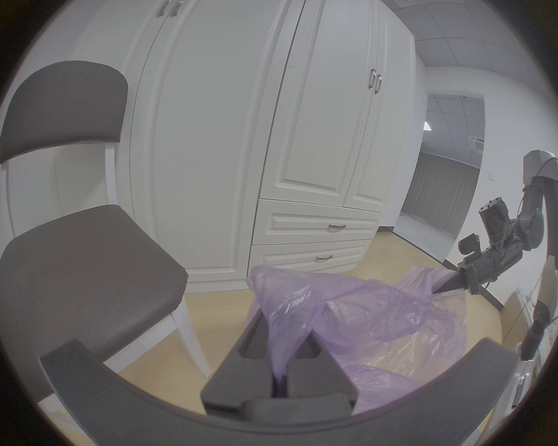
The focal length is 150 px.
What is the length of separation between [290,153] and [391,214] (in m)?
2.183

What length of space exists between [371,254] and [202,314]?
4.631 ft

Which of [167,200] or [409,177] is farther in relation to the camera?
[409,177]

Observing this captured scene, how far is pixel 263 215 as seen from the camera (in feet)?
1.725

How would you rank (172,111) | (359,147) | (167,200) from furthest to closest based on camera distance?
(359,147)
(167,200)
(172,111)

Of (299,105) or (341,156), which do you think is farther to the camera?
(341,156)

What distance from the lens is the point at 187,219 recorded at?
1.412 ft

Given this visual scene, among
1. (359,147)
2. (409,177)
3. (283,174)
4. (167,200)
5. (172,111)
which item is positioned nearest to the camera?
(172,111)

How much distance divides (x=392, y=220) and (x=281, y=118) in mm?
2408

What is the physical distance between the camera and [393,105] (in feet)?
1.679

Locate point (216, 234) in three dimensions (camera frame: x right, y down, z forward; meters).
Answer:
(-0.213, 0.037, 0.490)

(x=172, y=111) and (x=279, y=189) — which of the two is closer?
(x=172, y=111)

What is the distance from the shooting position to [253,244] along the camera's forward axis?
564 millimetres

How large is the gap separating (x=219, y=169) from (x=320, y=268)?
0.697 metres

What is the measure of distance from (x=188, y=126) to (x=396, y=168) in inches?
39.27

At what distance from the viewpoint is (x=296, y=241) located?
0.639m

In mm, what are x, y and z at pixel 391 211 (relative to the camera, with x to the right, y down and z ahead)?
(1655, -184, 1891)

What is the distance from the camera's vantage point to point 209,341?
1.346 feet

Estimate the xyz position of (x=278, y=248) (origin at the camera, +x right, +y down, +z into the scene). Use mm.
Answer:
(0, 103, 622)

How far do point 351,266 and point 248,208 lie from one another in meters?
0.834

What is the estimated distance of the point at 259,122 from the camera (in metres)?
0.385

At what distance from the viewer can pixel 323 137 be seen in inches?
18.80

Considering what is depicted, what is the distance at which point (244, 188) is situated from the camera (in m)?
0.460
